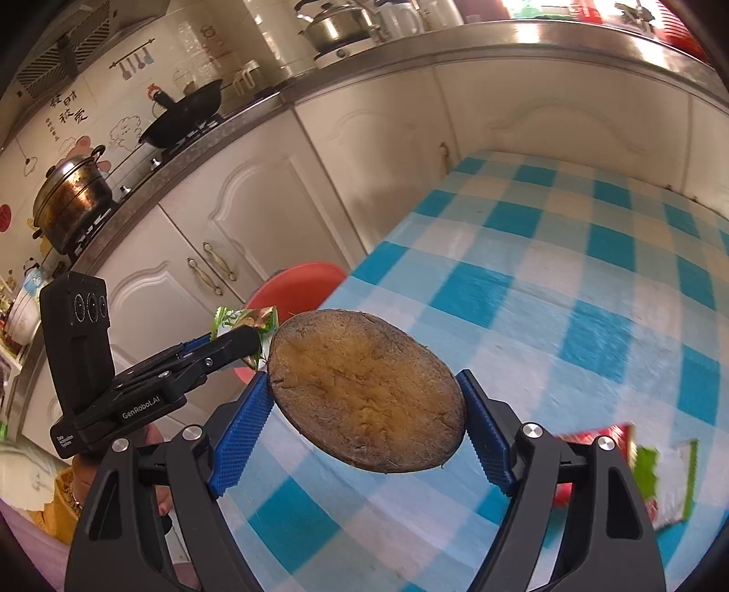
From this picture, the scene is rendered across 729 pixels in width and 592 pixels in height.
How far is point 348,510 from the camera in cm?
14.0

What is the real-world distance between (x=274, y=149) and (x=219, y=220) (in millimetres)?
225

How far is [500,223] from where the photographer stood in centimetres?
26.0

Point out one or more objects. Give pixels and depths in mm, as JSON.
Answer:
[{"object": "checked tablecloth", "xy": [547, 283], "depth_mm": 196}]

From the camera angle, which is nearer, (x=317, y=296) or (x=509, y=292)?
(x=509, y=292)

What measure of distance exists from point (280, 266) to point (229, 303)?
0.176 meters

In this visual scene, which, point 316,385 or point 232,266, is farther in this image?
point 232,266

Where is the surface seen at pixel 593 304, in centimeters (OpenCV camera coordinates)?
(17.7, 0.2, 16.6)

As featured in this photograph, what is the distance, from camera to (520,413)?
0.145 m

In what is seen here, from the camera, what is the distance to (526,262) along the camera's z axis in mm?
217

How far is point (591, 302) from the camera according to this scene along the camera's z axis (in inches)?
6.62

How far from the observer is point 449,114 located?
0.384 metres

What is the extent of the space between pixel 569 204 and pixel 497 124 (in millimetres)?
198

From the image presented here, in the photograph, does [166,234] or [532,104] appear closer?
[532,104]

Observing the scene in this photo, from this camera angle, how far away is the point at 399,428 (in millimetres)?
93

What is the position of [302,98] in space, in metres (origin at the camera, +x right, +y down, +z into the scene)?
(-0.154, -0.489, 0.531)

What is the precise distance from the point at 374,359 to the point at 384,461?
4.1 centimetres

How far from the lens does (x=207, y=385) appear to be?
2.258 feet
